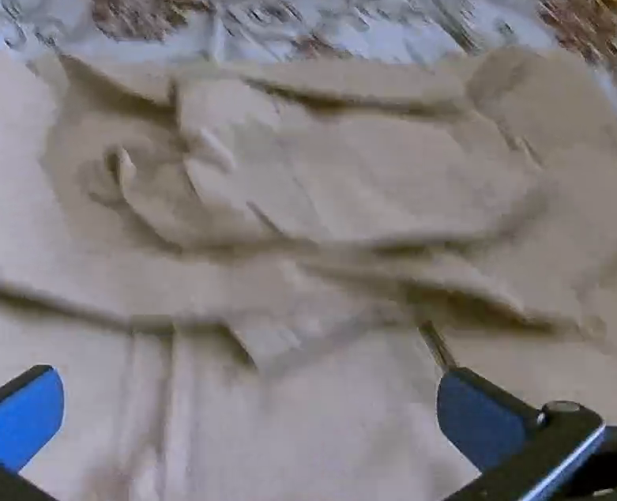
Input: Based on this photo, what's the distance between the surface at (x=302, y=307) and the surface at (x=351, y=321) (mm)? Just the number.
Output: 27
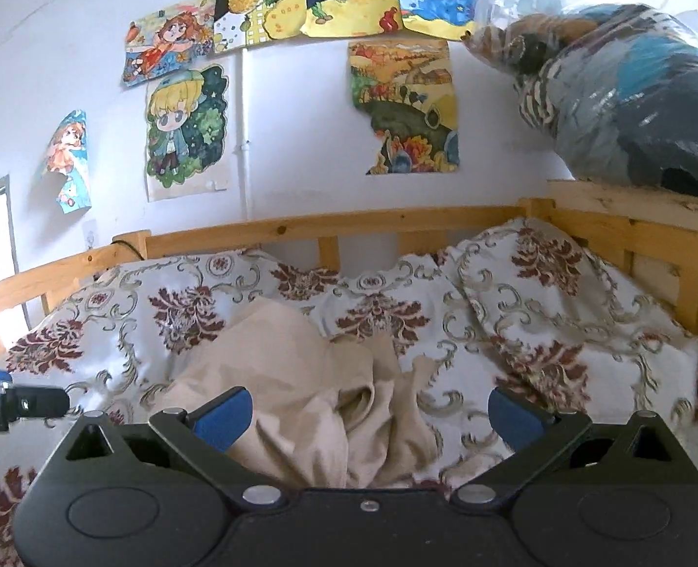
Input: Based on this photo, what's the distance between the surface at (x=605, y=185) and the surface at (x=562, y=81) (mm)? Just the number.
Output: 226
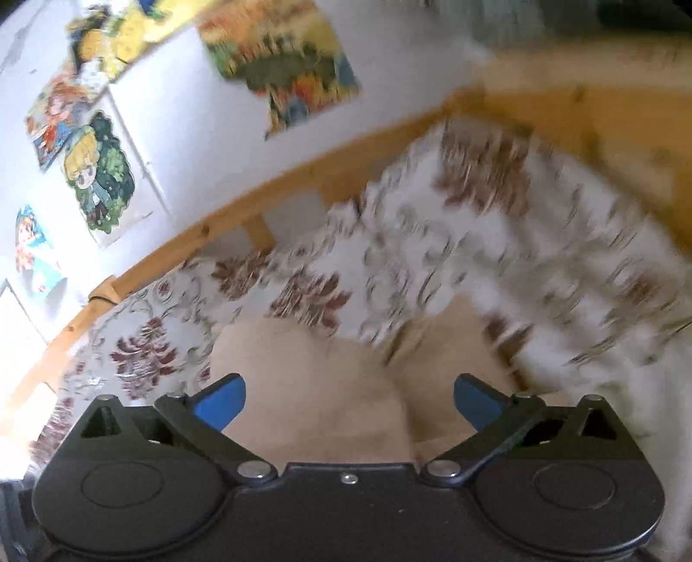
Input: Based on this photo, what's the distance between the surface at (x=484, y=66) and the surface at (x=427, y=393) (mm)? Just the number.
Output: 582
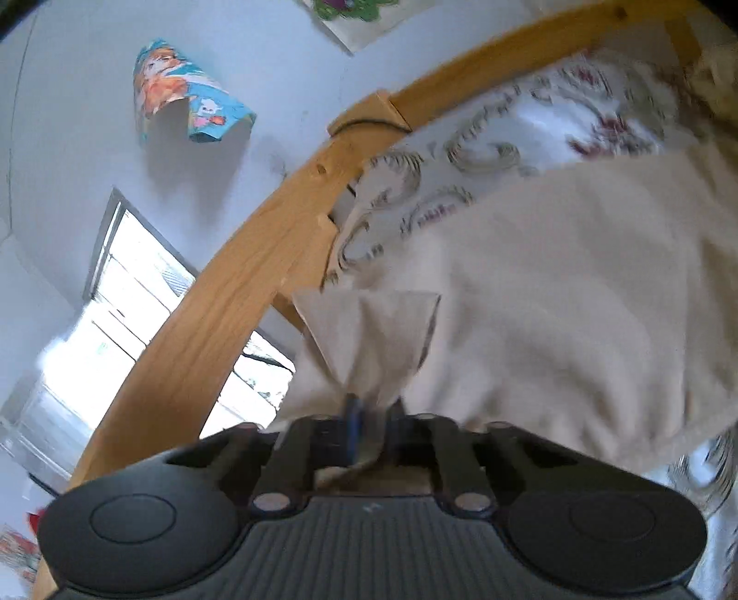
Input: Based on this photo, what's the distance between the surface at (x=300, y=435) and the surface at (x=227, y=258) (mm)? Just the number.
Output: 190
